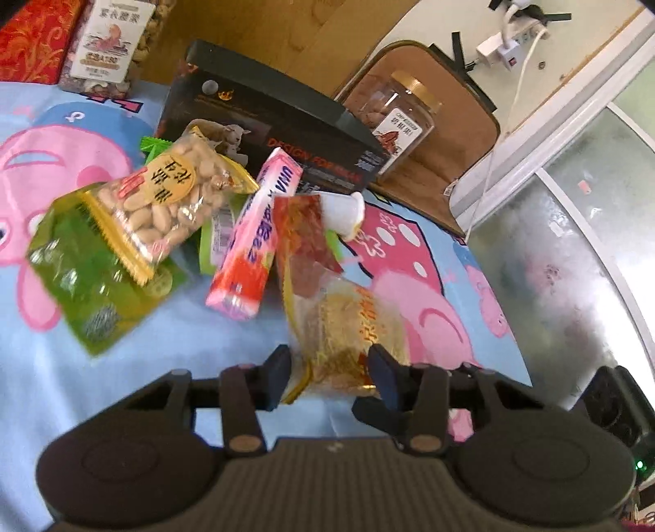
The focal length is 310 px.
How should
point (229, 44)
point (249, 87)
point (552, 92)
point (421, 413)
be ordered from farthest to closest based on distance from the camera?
point (552, 92), point (229, 44), point (249, 87), point (421, 413)

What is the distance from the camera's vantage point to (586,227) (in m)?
0.440

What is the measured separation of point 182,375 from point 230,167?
0.127 m

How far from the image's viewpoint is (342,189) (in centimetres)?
27.3

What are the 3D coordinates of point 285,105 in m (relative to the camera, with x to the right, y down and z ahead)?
(-0.034, -0.123, 0.186)

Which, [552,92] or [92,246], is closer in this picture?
[92,246]

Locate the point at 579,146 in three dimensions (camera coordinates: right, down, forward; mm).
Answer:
(530, -291, 452)

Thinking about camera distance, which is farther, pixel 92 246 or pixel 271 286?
pixel 271 286

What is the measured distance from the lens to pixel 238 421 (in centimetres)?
6.6

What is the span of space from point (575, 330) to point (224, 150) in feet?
2.078

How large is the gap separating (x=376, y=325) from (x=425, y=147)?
18.83 inches

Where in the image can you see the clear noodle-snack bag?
(348,327)

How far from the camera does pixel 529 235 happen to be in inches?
21.45

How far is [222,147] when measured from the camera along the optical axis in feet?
0.633

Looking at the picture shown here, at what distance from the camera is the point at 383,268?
0.959ft

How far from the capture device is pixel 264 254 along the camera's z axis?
0.160m

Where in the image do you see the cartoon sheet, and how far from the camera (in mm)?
(409, 294), 296 mm

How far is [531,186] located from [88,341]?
0.736 meters

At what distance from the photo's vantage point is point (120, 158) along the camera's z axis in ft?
0.536
